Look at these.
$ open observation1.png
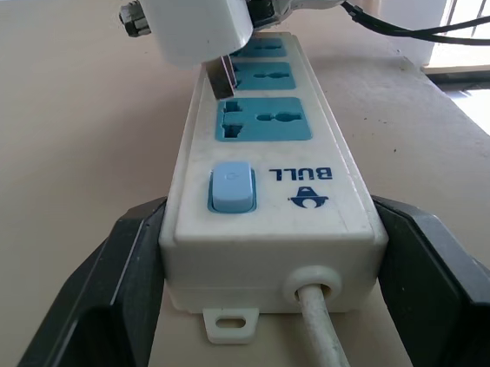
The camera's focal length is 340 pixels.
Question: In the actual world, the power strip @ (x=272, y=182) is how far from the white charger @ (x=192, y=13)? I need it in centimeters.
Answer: 4.9

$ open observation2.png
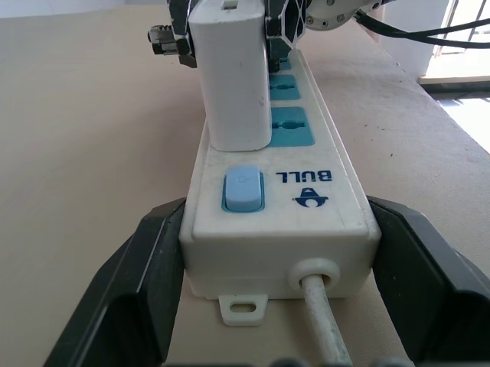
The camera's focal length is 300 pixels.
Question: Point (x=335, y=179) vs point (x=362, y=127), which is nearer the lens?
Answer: point (x=335, y=179)

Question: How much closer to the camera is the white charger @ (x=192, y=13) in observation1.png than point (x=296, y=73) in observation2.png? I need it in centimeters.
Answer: 8.7

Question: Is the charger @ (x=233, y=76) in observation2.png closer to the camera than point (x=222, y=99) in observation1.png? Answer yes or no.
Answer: yes

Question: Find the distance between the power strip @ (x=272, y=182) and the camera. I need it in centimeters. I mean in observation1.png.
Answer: 9.8

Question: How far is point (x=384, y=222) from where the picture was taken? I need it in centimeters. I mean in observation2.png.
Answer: 8.3

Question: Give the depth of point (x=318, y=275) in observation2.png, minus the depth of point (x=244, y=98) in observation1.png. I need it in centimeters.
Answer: -5.1

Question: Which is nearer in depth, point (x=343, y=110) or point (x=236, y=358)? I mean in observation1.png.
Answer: point (x=236, y=358)

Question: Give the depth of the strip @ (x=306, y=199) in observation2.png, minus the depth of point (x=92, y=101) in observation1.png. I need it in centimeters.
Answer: -13.2

